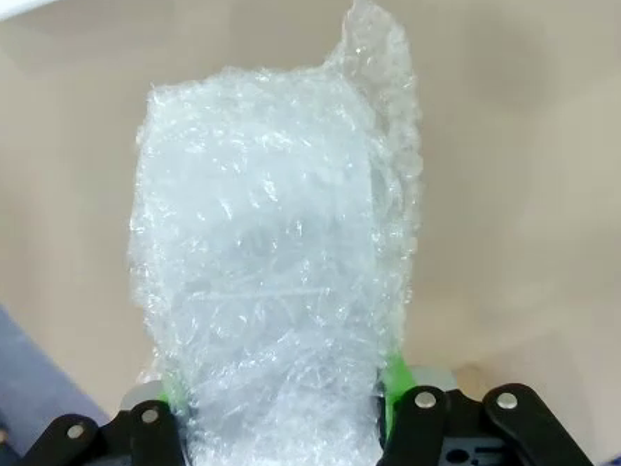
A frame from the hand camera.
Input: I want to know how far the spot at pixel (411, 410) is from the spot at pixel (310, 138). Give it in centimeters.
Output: 6.0 cm
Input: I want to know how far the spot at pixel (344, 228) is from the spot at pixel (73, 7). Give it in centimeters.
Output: 29.6 cm
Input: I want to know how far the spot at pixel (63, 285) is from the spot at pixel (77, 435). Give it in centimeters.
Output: 36.1 cm
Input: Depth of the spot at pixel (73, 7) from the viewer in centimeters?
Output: 29.4 cm
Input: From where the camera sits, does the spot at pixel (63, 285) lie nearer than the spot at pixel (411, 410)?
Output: No
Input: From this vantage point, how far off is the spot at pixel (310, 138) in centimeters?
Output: 9.8 cm
